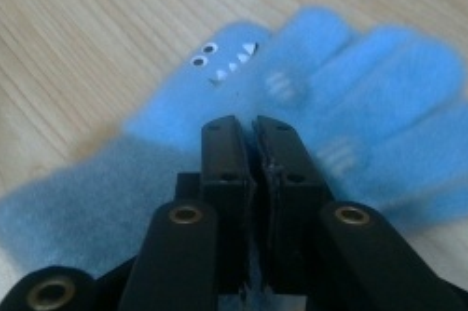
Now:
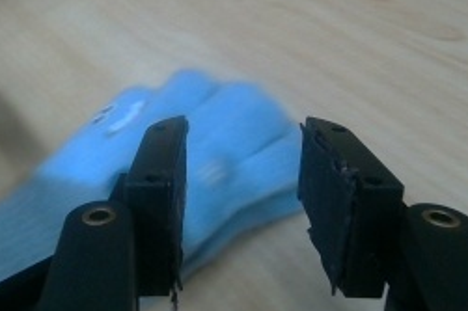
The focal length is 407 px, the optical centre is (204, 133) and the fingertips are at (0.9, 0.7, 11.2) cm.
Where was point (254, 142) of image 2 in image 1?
[402, 117]
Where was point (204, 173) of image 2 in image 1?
[328, 155]
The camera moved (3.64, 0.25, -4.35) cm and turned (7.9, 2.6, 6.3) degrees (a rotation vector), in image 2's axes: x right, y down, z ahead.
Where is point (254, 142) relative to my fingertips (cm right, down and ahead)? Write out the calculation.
In image 1: (402, 117)
Lens distortion: small
With the camera's turn undone = (402, 117) rotated by (-7.9, -2.6, -6.3) degrees = (380, 153)
Shift in x = 380 - 254 = 126 px
Pixels from centre = 380 - 204 = 176 px
Depth = (focal length · move right - pixels from centre · move ahead) / shift = (407 · 3.64 - 176 · (-4.35)) / 126 = (1481.48 - (-765.6)) / 126 = 2247.08 / 126 = 17.8 cm
Right of the camera = (x - centre x) · depth / focal length = (254 - 204) · 17.8 / 407 = 2.2 cm
Down from the camera = (y - centre y) · depth / focal length = (142 - 133) · 17.8 / 407 = 0.4 cm
Offset = (right, down, depth) - fingertips = (2.2, 0.4, 17.8) - (0.9, 0.7, 11.2) = (1.3, -0.3, 6.6) cm
Between the fingers? no
